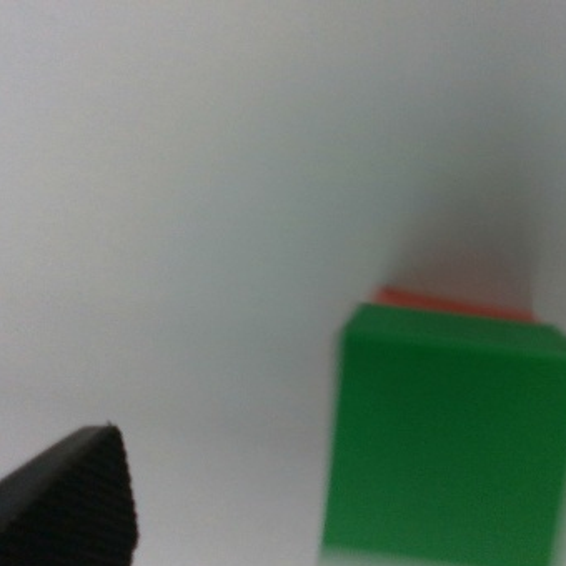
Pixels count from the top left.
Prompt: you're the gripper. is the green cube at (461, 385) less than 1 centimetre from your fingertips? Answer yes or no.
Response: no

